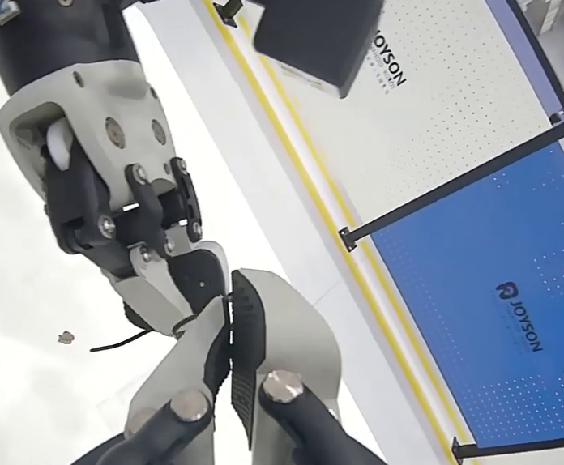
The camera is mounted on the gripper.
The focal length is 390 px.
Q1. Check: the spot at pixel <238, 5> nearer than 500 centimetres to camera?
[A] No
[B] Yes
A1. [B]

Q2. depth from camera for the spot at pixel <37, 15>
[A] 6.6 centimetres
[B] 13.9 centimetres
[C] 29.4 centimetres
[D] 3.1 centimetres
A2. [B]

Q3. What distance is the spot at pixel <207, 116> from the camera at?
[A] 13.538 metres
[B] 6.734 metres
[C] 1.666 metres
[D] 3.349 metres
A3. [C]

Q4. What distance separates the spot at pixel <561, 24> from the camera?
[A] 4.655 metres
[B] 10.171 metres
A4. [A]

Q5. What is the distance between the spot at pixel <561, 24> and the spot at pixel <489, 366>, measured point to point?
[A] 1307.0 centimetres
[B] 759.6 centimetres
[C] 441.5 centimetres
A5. [C]

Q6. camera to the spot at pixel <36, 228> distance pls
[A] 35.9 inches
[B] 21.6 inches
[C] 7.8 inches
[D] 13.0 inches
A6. [D]

